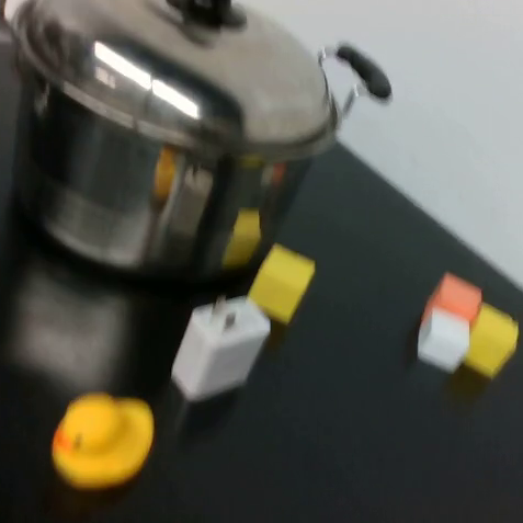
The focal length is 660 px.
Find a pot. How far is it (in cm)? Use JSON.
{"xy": [104, 205], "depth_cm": 43.7}
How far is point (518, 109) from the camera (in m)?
0.656
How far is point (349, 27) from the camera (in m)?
0.745
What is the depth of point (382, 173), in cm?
76.9
